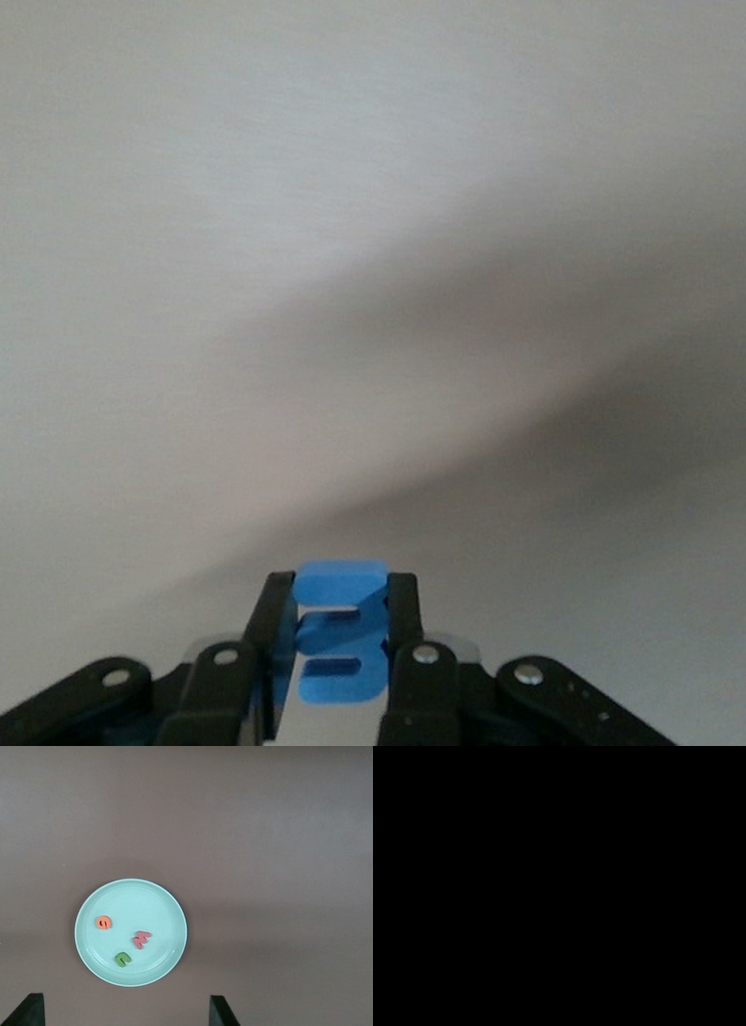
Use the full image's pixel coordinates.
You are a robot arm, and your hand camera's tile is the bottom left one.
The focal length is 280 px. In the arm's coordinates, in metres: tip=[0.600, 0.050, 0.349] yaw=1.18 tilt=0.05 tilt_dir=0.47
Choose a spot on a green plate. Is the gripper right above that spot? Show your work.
Green plate: pixel (161, 909)
Spot straight below the gripper: (132, 903)
Offset right in the image ~ 0.051 m
Offset up in the image ~ -0.010 m
Image right, in the arm's axes = (cos(yaw), sin(yaw)) = (cos(1.18), sin(1.18)) = (0.381, 0.925)
Image up, in the arm's axes = (-sin(yaw), cos(yaw)) = (-0.925, 0.381)
Move = offset right * image right + offset up * image up = 0.051 * (0.381, 0.925) + (-0.010) * (-0.925, 0.381) = (0.029, 0.043) m
Goal = tip + move = (0.600, 0.050) + (0.029, 0.043) = (0.629, 0.093) m
Length of the move = sqrt(0.029**2 + 0.043**2) = 0.052 m
Lined up (within 0.02 m)? 0.052 >= 0.02, so no
